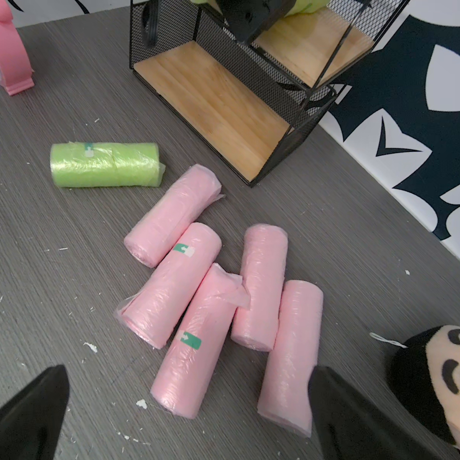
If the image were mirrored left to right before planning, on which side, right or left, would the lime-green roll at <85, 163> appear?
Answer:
right
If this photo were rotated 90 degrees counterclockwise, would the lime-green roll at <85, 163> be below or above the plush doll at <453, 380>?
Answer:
below
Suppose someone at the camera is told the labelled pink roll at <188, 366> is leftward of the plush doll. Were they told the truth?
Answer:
yes
